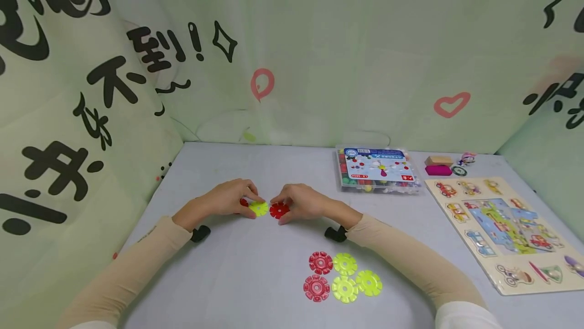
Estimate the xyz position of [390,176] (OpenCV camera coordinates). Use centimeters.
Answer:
(27.2, 3.6, 57.0)

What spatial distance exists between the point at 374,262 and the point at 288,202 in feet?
0.754

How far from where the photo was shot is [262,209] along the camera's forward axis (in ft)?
1.779

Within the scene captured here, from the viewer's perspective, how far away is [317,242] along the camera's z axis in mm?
473

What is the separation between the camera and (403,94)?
0.553 m

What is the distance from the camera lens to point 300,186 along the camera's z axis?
1.594ft

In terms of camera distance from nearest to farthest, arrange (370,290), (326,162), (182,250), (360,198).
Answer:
(370,290) → (182,250) → (360,198) → (326,162)

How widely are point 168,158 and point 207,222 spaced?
273 mm

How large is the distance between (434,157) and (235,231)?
0.589 metres

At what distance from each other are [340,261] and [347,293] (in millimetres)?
63

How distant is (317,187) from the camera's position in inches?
23.60

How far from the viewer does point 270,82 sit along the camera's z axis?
577 mm

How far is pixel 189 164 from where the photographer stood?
64.9 cm

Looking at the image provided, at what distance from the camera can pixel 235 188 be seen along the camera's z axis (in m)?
0.486

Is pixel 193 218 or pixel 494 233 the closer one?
pixel 193 218

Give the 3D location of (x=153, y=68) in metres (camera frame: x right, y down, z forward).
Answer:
(-0.323, -0.261, 0.549)

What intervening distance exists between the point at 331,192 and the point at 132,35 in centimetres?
60.9

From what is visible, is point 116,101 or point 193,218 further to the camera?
point 116,101

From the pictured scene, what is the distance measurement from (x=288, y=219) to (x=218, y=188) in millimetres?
172

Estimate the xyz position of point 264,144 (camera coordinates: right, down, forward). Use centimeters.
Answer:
(-6.3, -6.8, 70.9)

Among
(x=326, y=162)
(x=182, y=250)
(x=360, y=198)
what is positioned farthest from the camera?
(x=326, y=162)

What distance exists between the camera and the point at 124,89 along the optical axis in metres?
0.467

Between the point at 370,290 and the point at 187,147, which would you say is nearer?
the point at 370,290
